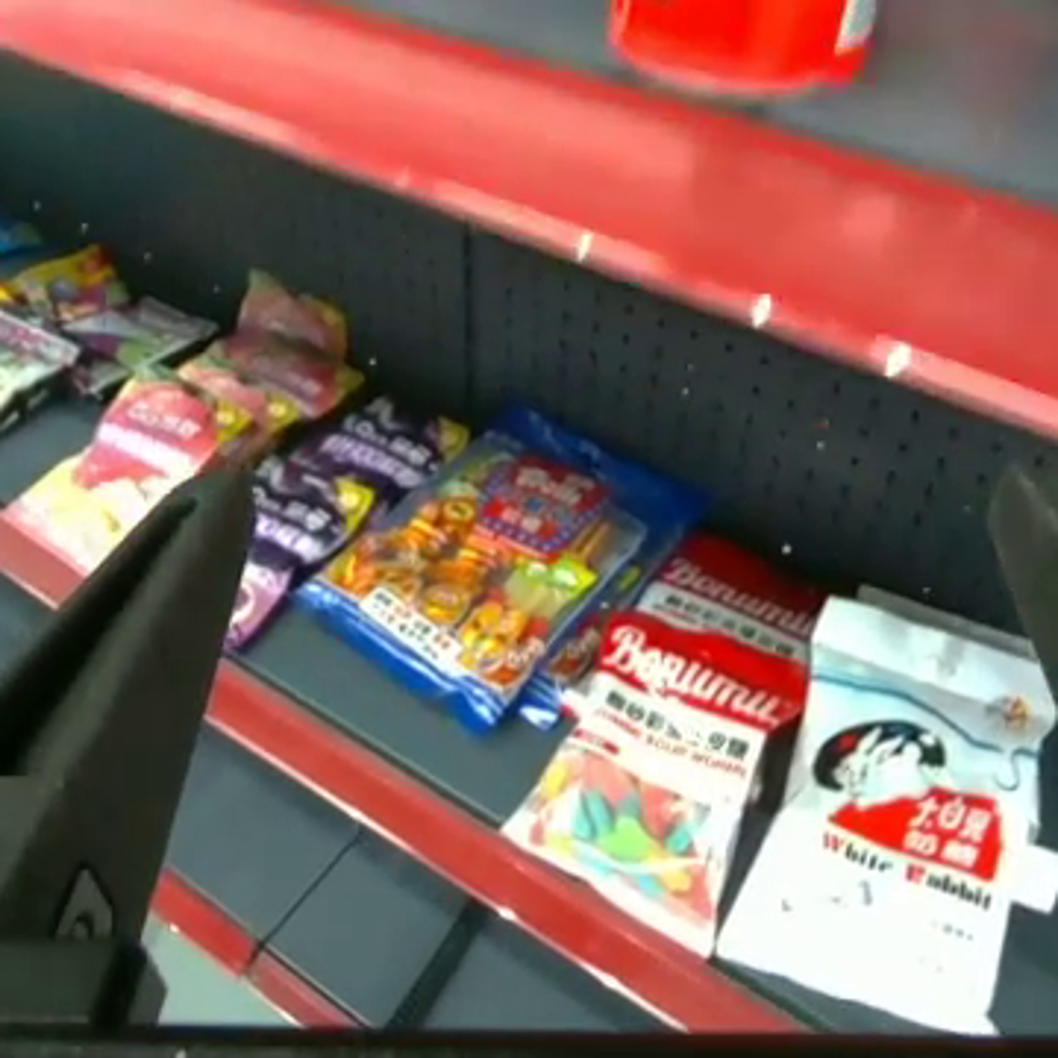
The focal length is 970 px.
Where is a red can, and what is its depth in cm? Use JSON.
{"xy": [718, 45], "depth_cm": 21.7}
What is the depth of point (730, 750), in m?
0.529
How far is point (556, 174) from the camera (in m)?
0.241
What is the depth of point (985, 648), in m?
0.556
